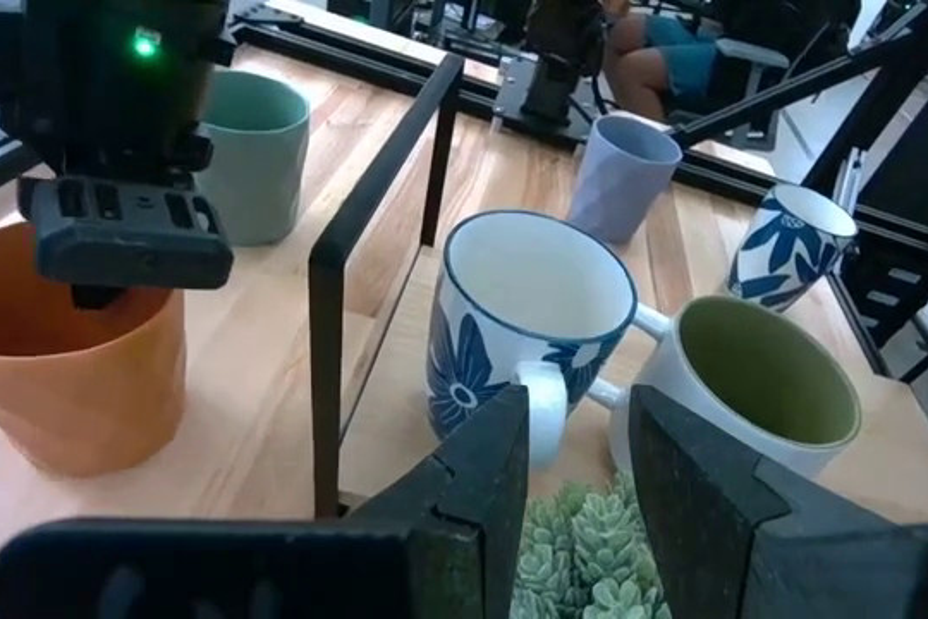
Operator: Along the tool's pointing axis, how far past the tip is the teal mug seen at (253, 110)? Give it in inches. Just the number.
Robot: 13.3
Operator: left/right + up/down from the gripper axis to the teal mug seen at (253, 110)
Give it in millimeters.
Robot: left 219, up 58
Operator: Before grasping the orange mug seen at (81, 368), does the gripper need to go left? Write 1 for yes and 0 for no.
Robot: 1
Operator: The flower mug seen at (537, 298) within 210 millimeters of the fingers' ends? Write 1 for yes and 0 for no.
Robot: 1
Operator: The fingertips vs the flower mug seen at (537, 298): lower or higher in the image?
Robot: lower
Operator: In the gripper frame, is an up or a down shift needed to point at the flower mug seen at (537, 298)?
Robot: down
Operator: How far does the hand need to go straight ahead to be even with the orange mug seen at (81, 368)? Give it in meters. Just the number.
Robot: 0.102
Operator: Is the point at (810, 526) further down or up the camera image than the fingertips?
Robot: down
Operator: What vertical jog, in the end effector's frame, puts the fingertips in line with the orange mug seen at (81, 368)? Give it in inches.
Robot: down 1.6
